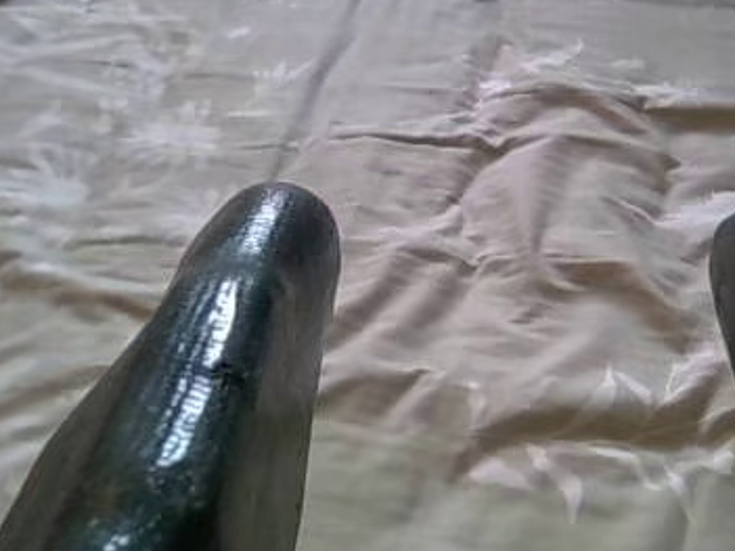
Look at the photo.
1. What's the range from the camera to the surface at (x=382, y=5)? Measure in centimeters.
82.3 centimeters
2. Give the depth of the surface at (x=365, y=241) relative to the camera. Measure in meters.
0.589 meters
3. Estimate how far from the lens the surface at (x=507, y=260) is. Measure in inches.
22.2 inches
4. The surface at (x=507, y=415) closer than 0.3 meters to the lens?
no
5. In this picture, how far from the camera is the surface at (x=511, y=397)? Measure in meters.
0.482 meters
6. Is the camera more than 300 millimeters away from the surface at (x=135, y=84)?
yes
